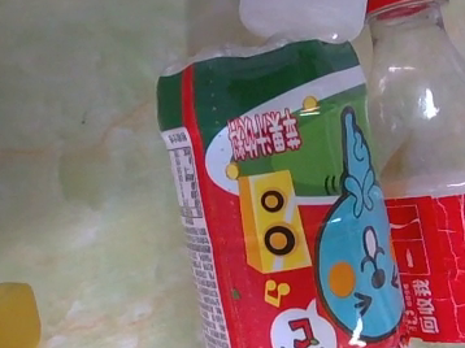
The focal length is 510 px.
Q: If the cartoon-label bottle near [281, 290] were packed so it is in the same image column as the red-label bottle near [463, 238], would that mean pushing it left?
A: no
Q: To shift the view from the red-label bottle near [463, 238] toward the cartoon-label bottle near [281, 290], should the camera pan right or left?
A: left
